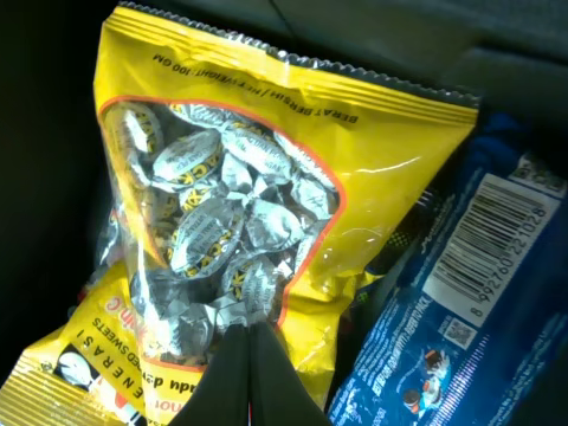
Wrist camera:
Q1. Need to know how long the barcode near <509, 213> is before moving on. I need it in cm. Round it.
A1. Best guess, 4cm.

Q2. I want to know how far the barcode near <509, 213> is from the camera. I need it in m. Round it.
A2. Estimated at 0.10m.

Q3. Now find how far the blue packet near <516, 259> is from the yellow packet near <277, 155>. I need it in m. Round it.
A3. Around 0.07m, point to point.

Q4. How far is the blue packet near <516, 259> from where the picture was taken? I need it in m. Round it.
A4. It's about 0.10m away.

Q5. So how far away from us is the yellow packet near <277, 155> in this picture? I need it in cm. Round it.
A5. I'd say 10cm.

